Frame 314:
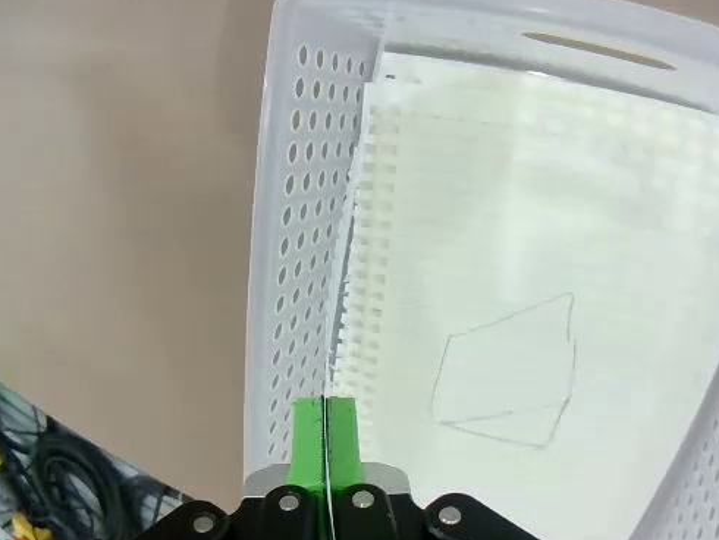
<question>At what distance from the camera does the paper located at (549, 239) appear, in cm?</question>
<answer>22 centimetres</answer>
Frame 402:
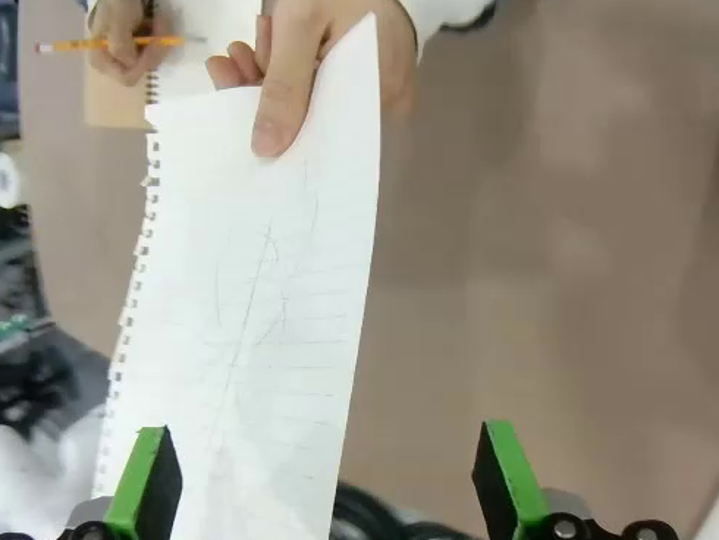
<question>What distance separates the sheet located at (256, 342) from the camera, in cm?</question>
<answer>18 centimetres</answer>
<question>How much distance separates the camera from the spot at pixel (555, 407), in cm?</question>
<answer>39 centimetres</answer>
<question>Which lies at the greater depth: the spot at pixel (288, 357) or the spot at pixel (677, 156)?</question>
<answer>The spot at pixel (677, 156)</answer>
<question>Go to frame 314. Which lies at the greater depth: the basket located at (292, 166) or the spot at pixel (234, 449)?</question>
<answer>The spot at pixel (234, 449)</answer>
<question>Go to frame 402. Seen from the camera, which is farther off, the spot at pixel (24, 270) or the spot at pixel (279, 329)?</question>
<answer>The spot at pixel (24, 270)</answer>
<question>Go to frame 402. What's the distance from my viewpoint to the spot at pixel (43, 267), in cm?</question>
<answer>76 centimetres</answer>
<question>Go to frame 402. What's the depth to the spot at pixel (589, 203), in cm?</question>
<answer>33 centimetres</answer>
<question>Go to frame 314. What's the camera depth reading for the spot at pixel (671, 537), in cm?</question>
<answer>20 centimetres</answer>
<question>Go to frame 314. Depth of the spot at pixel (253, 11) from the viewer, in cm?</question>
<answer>25 centimetres</answer>
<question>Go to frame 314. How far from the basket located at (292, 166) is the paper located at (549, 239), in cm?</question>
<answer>11 centimetres</answer>
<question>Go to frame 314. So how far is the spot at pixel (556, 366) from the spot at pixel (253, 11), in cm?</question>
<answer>23 centimetres</answer>
